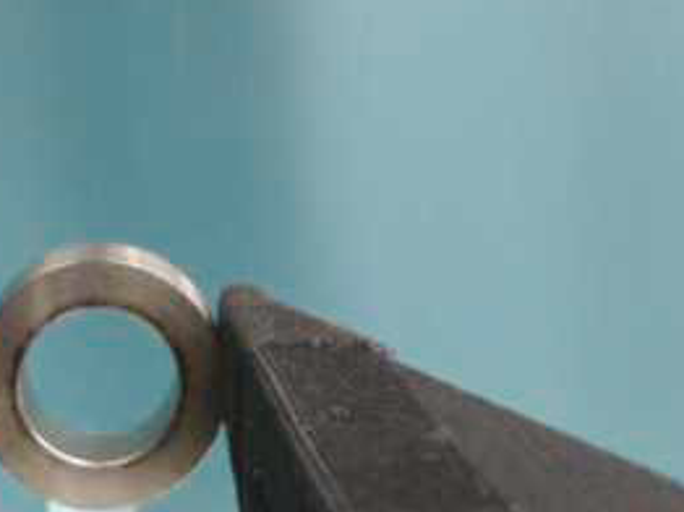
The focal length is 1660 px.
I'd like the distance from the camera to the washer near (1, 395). The camera is 143 mm from the washer near (1, 395).
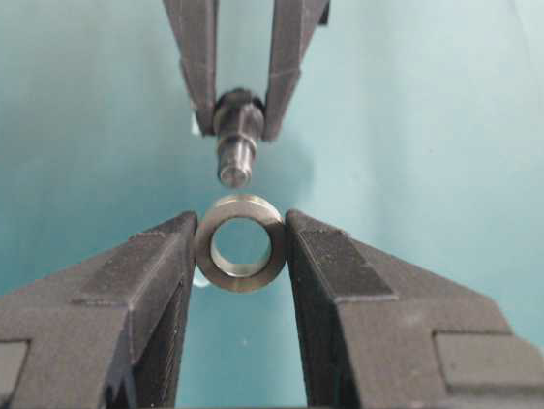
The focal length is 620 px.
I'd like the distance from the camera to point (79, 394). The camera is 65 mm from point (79, 394).
